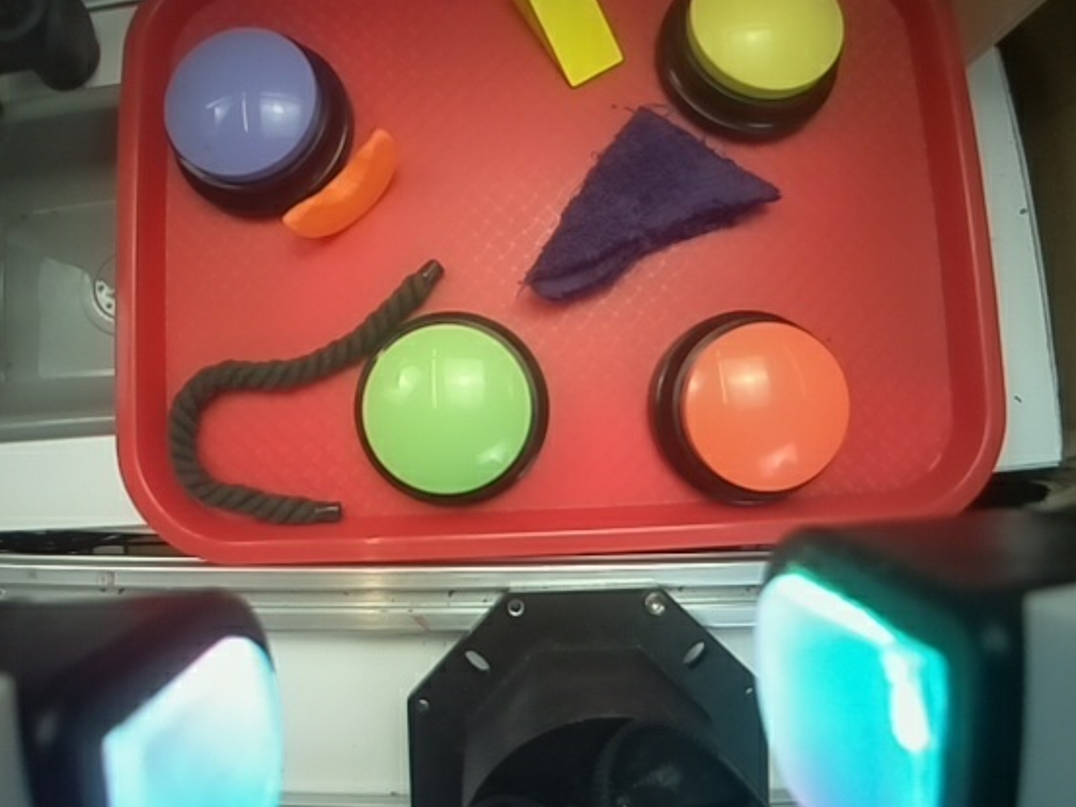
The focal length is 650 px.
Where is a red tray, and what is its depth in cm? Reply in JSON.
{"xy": [870, 254], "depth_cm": 30.8}
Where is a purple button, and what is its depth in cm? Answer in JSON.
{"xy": [240, 94], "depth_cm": 27.8}
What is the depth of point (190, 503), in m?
0.294
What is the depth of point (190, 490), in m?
0.294
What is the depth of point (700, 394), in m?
0.270
